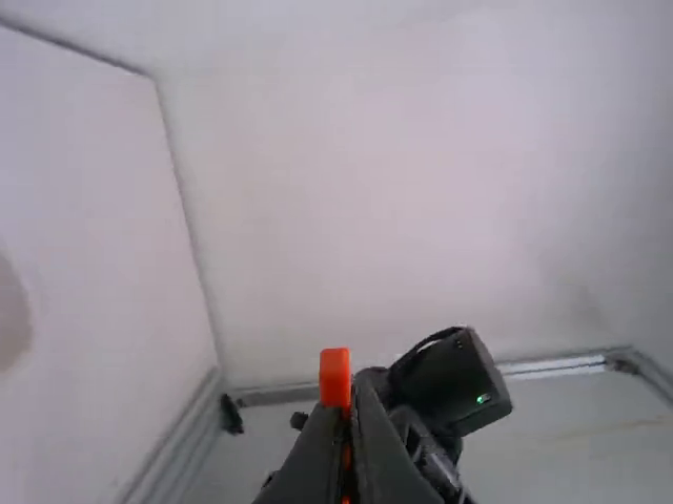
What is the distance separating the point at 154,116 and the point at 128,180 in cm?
20.4

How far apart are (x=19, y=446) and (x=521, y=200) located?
964 mm

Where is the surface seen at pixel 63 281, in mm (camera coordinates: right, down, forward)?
(-392, 36, 566)

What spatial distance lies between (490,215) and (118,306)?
0.776m

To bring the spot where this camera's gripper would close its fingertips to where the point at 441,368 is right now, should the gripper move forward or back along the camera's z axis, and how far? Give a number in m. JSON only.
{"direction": "forward", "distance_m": 0.193}

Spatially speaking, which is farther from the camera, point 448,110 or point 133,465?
point 448,110

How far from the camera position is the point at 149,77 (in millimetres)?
887

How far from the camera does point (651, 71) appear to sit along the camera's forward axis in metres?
0.860

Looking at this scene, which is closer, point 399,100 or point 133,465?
point 133,465

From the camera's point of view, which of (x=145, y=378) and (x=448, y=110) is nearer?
(x=145, y=378)

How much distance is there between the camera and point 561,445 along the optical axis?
2.673 ft

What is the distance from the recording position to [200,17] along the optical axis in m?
0.658

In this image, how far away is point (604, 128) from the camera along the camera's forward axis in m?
0.887

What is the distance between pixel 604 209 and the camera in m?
0.926

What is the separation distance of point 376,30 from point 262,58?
25.3 centimetres

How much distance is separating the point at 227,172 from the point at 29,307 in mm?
550

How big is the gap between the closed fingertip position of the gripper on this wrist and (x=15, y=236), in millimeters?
574

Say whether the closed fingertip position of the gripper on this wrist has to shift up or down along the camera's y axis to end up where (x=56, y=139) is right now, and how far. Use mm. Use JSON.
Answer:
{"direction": "up", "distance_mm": 204}

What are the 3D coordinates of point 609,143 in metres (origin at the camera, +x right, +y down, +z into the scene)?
(0.580, -0.248, 0.894)

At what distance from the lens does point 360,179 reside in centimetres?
93.4

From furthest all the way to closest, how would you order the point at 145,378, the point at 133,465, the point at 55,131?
the point at 145,378
the point at 133,465
the point at 55,131

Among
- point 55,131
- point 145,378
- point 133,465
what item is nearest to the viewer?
point 55,131

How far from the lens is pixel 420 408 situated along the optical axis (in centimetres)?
29.0

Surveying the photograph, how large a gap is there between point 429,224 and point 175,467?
0.711 meters

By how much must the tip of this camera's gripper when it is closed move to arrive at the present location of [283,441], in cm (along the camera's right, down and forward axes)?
(-14.3, 39.2, 84.3)

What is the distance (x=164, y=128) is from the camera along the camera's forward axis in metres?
0.922

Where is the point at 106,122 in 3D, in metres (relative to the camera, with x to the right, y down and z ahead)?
(-0.418, -0.234, 0.712)
